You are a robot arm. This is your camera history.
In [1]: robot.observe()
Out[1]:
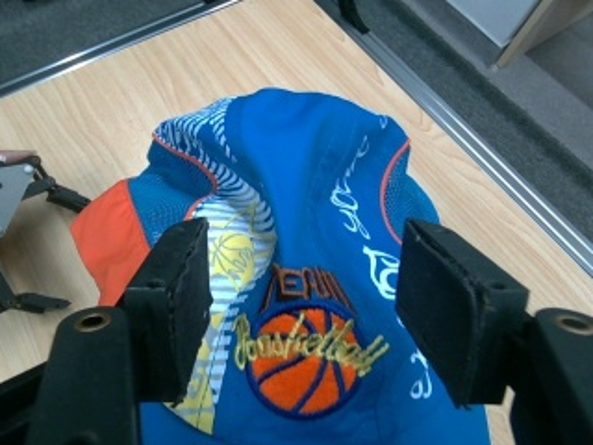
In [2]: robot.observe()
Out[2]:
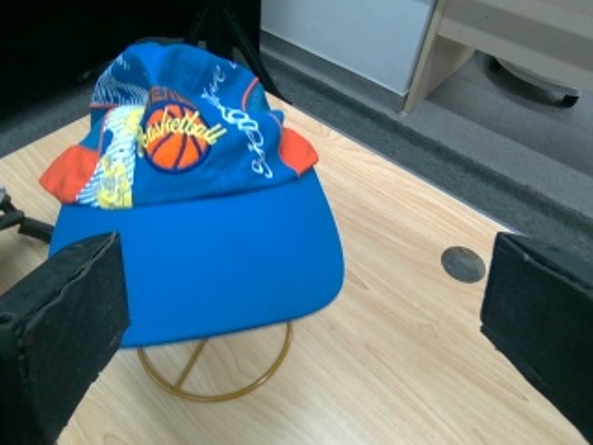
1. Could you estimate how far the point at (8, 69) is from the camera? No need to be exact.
approximately 133cm
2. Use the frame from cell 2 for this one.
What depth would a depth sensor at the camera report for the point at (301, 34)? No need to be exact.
approximately 172cm
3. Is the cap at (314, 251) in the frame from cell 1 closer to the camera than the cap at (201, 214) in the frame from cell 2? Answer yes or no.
yes
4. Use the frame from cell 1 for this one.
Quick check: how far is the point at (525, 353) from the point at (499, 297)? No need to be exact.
approximately 1cm
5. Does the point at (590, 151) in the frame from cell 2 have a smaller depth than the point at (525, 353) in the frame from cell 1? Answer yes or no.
no
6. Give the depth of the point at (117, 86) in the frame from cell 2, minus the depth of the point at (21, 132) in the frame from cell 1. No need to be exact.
-18cm
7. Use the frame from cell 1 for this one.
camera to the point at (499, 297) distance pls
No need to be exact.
approximately 7cm
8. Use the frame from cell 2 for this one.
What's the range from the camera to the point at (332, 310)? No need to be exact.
approximately 43cm
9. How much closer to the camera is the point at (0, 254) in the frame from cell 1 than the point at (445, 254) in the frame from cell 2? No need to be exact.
12cm
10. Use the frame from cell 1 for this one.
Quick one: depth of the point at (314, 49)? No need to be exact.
approximately 52cm
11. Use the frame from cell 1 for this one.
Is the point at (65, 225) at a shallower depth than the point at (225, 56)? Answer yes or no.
yes
